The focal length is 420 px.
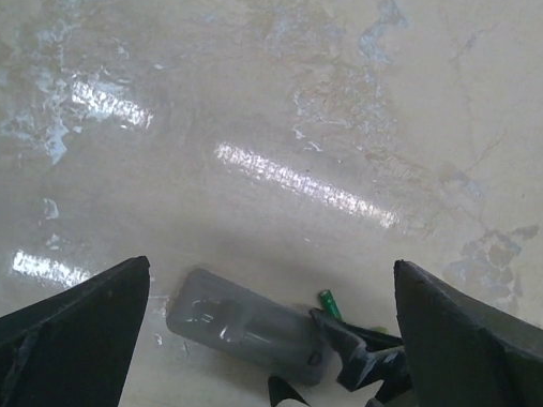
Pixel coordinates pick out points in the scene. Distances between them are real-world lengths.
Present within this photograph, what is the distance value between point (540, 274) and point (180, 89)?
37.7cm

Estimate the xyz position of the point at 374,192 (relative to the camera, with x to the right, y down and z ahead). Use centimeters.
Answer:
(8.7, -1.0, 34.9)

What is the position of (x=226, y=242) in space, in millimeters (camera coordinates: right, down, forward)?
(-34, 30, 321)

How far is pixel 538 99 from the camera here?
386 millimetres

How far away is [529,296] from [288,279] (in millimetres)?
250

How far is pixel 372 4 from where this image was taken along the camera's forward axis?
339 millimetres

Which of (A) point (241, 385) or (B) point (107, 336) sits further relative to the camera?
(A) point (241, 385)

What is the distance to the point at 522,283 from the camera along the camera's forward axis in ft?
1.29

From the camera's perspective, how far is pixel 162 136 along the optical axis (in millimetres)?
305

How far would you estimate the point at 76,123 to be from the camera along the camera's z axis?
291mm

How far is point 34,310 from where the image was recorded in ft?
0.32

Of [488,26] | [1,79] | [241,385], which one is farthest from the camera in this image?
[488,26]

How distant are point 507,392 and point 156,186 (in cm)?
27.1

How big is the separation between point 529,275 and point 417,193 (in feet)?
0.50

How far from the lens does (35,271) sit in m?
0.29

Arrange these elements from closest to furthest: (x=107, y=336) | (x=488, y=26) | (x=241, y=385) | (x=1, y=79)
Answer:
(x=107, y=336) < (x=1, y=79) < (x=241, y=385) < (x=488, y=26)

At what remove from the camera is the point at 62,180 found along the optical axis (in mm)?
291

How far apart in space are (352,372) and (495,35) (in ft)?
1.08

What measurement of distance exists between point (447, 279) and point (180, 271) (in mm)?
235

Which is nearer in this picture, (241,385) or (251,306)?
(251,306)

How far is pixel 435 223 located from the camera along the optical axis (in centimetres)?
36.5

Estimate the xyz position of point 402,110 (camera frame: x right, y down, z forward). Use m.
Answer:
(0.112, -0.079, 0.351)

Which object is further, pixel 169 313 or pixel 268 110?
pixel 268 110
